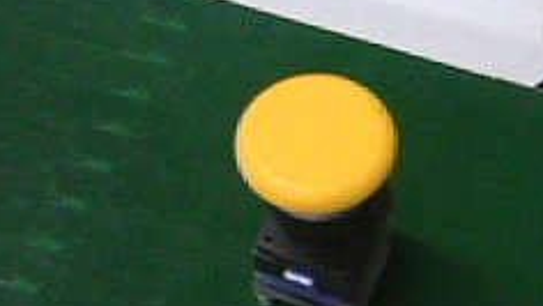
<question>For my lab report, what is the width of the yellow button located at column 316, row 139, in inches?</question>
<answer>Approximately 1.4 in.</answer>
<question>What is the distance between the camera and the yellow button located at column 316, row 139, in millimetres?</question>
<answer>Approximately 264 mm.</answer>
